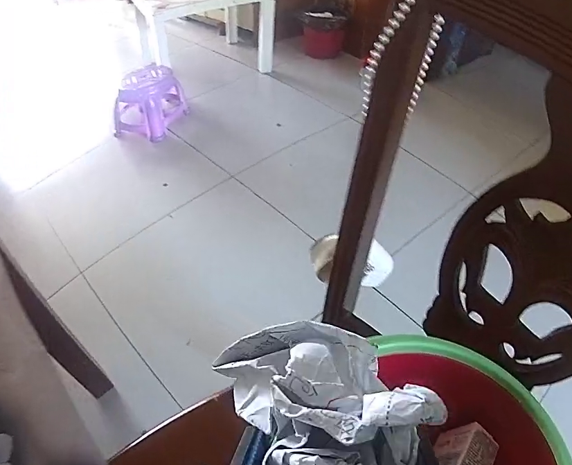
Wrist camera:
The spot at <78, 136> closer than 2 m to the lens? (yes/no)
Yes
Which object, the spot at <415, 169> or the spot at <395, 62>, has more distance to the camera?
The spot at <415, 169>
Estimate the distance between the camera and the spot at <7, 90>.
~2.17 m
